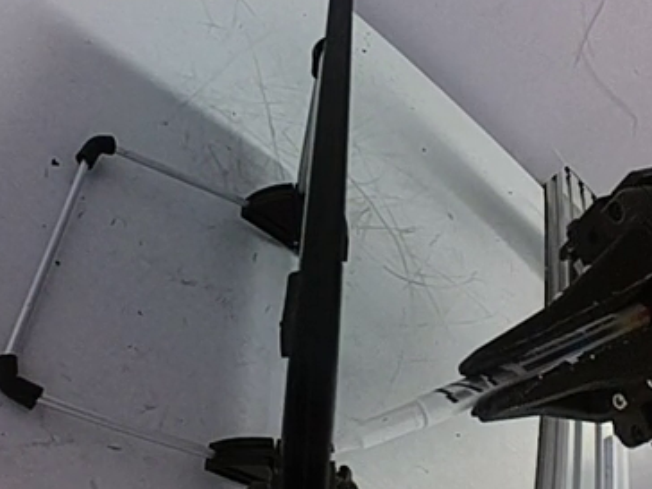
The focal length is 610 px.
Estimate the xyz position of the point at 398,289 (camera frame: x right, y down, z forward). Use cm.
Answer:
(5.1, 3.2, 42.9)

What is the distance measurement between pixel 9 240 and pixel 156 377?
0.096 m

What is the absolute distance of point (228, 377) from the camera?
0.301 meters

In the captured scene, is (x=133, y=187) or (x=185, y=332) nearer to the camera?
(x=185, y=332)

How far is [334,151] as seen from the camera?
0.100m

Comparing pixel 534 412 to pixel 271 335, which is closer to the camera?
pixel 534 412

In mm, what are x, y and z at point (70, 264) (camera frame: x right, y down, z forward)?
(-124, 11, 279)

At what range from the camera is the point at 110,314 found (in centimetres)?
27.9

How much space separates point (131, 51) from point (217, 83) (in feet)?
0.231

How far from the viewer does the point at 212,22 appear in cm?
48.1

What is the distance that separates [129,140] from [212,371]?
0.149 meters

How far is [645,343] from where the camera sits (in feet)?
0.589

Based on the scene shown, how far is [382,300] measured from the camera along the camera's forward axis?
41.2 cm

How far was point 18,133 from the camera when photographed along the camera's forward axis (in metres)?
0.299

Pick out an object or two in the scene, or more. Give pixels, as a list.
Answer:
- wire stand (54, 292)

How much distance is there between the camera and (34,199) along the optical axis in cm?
28.5

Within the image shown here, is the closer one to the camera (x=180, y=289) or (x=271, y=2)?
(x=180, y=289)

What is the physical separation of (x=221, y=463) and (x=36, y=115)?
0.700ft
